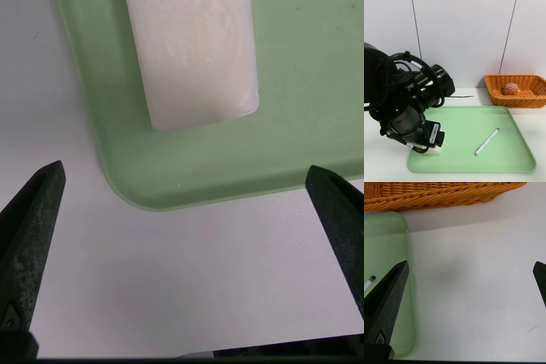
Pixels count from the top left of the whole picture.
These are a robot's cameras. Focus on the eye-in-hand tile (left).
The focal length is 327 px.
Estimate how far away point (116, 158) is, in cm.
21.3
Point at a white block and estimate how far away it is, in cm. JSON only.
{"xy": [193, 61], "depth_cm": 16.5}
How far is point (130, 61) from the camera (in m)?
0.192
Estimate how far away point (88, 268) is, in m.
0.247
